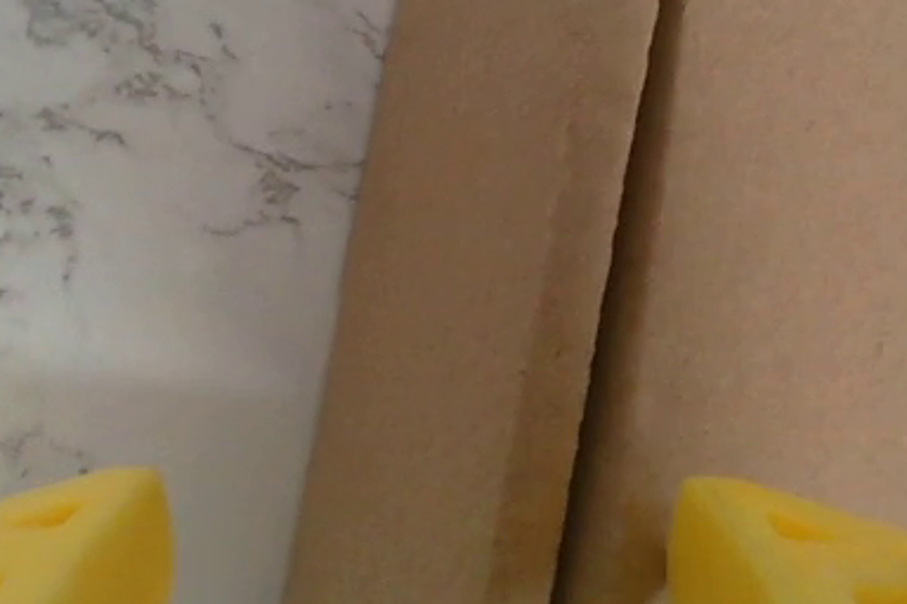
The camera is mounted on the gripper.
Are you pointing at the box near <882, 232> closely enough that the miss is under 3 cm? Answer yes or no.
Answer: no
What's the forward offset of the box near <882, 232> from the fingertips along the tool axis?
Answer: 4 cm
